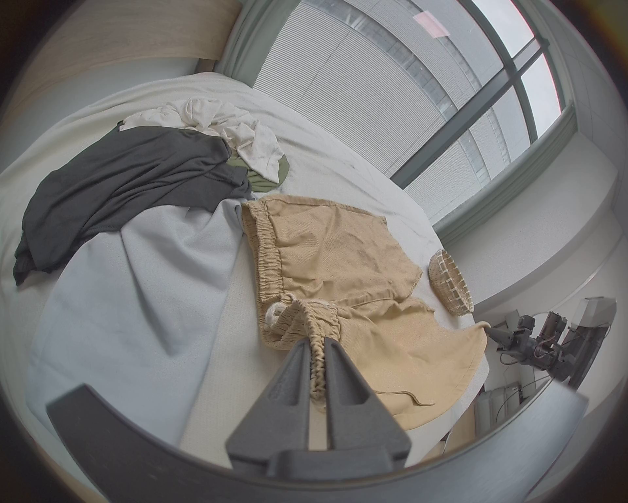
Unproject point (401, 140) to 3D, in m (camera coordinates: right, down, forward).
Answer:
(0.700, -0.882, 1.102)

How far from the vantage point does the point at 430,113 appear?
906mm

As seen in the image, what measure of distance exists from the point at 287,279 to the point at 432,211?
1.850 metres

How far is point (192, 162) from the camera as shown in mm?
169

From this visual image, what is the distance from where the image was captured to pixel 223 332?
15.0cm

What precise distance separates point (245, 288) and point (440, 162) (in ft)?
5.414

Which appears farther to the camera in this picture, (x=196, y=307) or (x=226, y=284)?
(x=226, y=284)

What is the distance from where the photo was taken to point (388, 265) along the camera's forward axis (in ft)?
1.217

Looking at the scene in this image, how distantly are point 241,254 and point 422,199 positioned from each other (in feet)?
5.604

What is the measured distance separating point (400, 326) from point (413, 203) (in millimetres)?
1236

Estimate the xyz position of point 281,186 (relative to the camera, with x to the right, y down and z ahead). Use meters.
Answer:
(-0.065, -0.133, 0.332)

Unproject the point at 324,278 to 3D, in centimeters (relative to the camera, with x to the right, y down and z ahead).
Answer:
(1.6, 3.7, 23.6)

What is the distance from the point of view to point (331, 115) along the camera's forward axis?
0.966 meters

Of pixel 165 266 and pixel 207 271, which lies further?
pixel 207 271

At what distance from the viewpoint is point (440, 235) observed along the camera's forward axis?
1.567 metres

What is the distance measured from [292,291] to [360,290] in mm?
114

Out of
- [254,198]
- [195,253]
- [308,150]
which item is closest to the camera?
[195,253]

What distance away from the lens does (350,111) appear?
0.947 metres

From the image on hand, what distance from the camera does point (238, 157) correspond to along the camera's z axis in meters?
0.272

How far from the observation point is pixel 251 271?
0.205 metres

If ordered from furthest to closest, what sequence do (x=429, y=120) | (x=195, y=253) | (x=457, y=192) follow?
(x=457, y=192) > (x=429, y=120) > (x=195, y=253)

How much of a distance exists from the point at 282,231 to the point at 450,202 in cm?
190.9

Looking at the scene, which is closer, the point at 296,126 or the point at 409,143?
the point at 296,126
